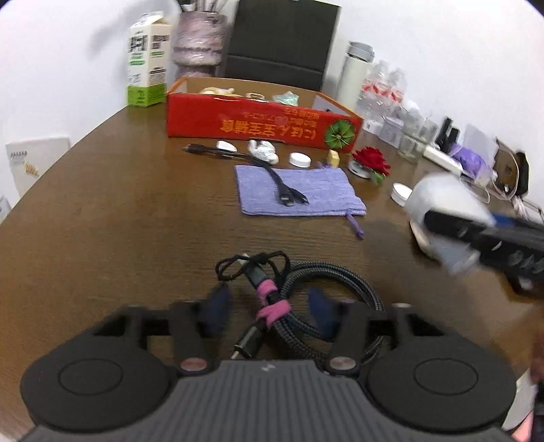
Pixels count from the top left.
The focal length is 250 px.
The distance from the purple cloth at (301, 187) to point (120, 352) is twenty-six centimetres.
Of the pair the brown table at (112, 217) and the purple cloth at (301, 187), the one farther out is the purple cloth.
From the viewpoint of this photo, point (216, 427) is four centimetres away.
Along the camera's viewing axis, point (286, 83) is fifty-eight centimetres out.
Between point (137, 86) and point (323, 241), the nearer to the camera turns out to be point (323, 241).
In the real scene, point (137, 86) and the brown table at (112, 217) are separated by forty-three centimetres, point to point.
